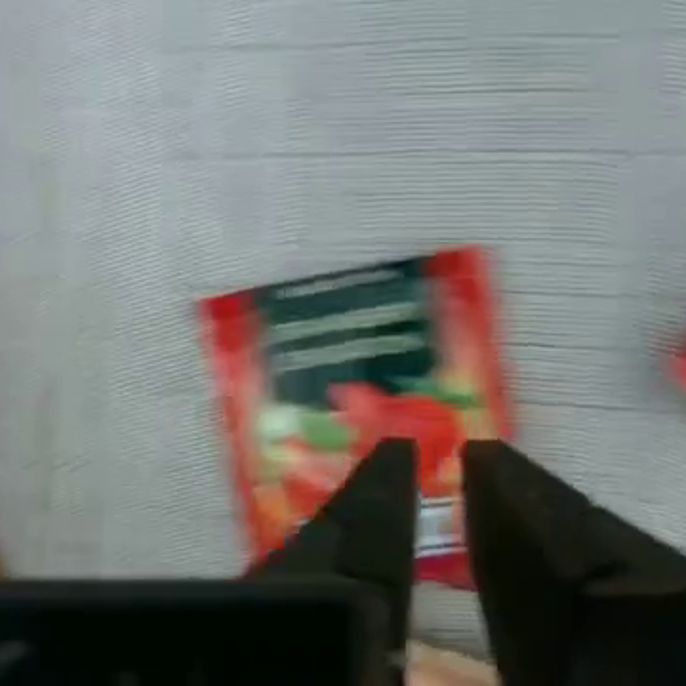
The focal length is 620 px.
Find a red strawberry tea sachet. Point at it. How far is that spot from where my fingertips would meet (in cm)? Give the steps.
Where the fingertips would meet: at (437, 452), depth ≈ 10.9 cm
Red strawberry tea sachet: at (357, 363), depth ≈ 14.3 cm
Forward = object depth − fingertip depth = 14.3 − 10.9 = 3.4 cm
Right of the fingertips ≈ -1.5 cm
Down from the fingertips ≈ -1.5 cm
Straight-line distance = √(forward² + right² + down²) = √(3.4² + (-1.5)² + (-1.5)²) = 4.0 cm
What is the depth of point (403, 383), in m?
0.14
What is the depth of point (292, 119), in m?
0.14
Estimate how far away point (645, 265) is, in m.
0.13
